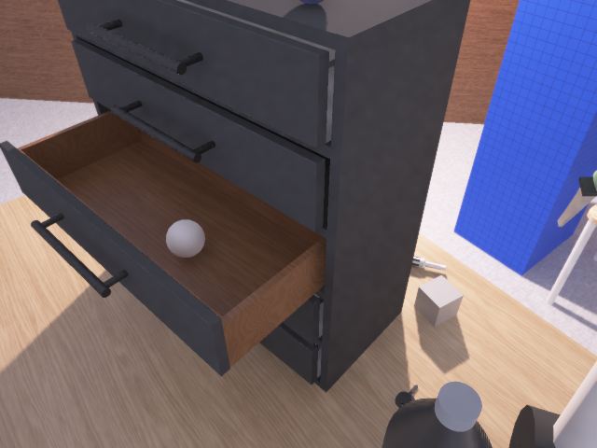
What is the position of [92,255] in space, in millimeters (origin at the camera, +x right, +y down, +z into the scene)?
(-252, 38, 580)

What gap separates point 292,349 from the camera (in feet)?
2.142

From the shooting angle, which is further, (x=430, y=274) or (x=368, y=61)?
(x=430, y=274)

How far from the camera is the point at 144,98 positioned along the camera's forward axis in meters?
0.581

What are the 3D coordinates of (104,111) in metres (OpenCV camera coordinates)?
(-0.300, -0.174, 0.734)

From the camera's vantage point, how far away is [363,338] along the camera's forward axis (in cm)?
69.1

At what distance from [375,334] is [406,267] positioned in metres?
0.119

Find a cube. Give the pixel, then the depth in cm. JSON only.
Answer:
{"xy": [437, 301], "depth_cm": 73.6}

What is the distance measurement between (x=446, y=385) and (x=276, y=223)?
0.338m

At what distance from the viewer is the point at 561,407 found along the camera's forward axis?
0.657 metres

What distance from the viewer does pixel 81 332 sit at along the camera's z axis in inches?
29.73

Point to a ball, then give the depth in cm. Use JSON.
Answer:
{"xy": [185, 238], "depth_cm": 55.3}

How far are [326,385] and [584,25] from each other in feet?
4.498

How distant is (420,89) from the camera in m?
0.466

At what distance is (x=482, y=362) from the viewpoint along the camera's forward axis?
710 mm

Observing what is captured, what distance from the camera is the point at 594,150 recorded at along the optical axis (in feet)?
5.556

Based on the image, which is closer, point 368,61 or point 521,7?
point 368,61

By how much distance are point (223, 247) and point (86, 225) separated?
0.526ft

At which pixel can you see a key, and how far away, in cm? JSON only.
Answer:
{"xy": [405, 397], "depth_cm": 66.6}

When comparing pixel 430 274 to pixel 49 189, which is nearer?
pixel 49 189
